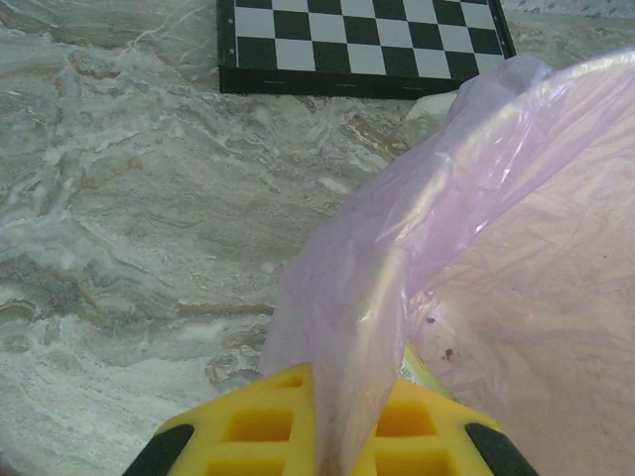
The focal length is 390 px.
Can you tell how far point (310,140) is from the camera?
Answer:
429 mm
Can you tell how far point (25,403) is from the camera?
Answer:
305 mm
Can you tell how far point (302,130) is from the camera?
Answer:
431 mm
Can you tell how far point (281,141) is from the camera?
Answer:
421 mm
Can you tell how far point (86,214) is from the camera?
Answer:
358 mm
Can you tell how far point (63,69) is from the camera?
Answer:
398 mm
